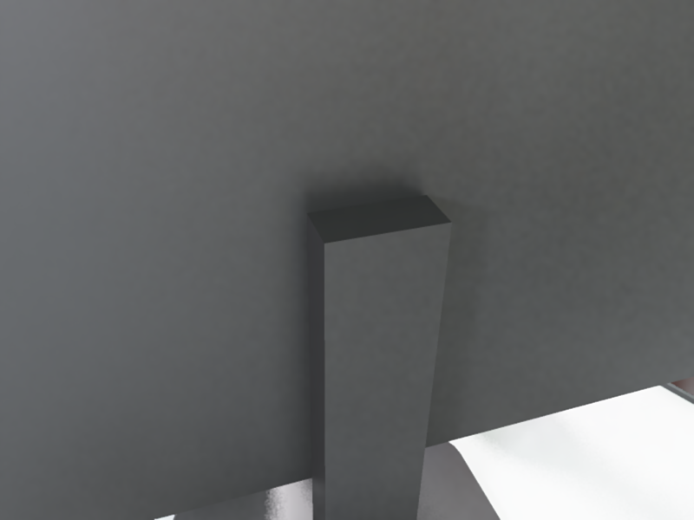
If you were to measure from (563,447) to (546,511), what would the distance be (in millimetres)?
66

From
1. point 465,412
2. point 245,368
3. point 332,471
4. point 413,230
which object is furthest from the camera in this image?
point 465,412

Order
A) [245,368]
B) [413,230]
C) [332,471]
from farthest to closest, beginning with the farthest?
[332,471] → [245,368] → [413,230]

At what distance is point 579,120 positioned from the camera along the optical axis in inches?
11.94

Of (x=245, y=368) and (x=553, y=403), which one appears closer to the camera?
(x=245, y=368)

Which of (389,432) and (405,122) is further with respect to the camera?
(389,432)

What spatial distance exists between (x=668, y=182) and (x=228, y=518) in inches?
13.88

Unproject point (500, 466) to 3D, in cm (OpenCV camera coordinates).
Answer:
(11.9, 16.0, 52.0)

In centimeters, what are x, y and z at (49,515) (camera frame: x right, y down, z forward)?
(-14.5, 12.5, 32.7)

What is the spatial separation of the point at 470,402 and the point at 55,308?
0.760 feet

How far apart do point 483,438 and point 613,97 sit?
1.065 ft

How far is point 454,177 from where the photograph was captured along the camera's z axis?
11.72 inches

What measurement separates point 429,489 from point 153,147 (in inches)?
13.64

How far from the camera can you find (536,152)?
30.6 centimetres

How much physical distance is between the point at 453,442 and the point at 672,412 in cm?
19.5

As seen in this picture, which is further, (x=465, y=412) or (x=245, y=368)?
(x=465, y=412)

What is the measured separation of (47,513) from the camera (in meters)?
0.326

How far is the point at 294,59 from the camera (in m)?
0.246

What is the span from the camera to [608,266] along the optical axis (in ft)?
1.192

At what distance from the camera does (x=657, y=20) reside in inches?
11.35

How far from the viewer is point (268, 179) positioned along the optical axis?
269mm

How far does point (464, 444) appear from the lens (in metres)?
0.538

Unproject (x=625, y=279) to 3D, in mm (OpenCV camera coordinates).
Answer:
(155, 11, 374)
